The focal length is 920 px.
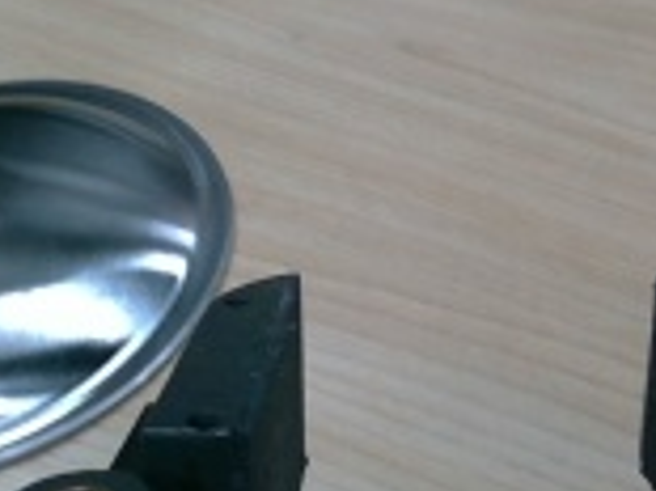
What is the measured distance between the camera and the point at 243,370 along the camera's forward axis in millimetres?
84

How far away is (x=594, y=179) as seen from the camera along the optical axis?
263 mm

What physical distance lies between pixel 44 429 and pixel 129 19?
0.171 metres

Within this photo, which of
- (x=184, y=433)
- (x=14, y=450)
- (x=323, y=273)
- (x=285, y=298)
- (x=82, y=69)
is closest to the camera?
(x=184, y=433)

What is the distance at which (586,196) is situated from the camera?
25.8cm

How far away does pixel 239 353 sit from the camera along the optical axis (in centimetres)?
8.7

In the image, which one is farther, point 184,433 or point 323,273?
point 323,273

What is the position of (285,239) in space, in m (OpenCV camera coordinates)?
(-0.011, -0.002, 0.258)

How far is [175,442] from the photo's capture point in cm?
7.3

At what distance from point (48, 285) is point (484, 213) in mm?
119

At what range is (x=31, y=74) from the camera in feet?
1.049

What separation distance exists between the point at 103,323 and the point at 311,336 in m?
0.053

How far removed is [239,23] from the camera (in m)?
0.330

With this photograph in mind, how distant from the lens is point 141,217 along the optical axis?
0.260 metres

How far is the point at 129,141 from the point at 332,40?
81 mm

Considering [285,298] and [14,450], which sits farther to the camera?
[14,450]

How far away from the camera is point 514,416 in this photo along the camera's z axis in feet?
0.696

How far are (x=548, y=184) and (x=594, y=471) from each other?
93 millimetres

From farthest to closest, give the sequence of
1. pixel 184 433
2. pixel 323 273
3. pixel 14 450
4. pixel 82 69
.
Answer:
1. pixel 82 69
2. pixel 323 273
3. pixel 14 450
4. pixel 184 433

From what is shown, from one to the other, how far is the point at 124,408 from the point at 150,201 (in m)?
0.065

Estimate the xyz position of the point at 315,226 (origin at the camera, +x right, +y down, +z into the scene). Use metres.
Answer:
(-0.003, -0.005, 0.260)

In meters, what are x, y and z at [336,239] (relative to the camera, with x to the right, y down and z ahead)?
(0.003, -0.002, 0.256)
